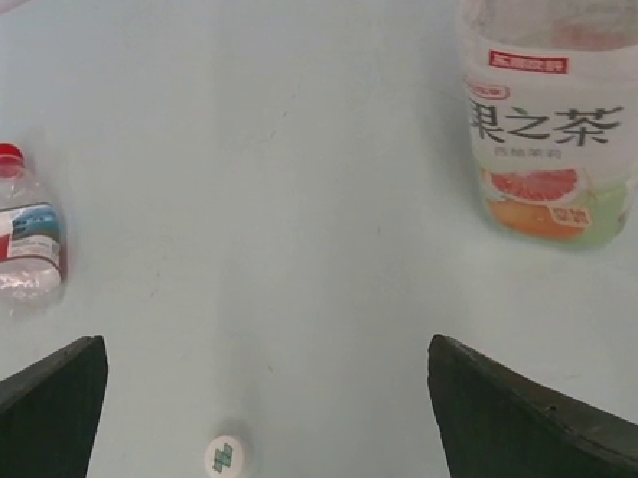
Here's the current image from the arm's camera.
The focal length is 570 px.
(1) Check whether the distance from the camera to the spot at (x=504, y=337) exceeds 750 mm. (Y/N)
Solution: N
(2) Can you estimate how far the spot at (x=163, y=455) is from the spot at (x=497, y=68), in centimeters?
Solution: About 31.2 cm apart.
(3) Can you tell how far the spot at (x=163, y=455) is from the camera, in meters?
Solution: It's 0.370 m away.
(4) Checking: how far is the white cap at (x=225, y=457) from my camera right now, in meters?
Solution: It's roughly 0.351 m from the lens.
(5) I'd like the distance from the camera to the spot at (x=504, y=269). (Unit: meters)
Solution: Its depth is about 0.347 m.
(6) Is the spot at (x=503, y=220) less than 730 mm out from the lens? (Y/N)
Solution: Y
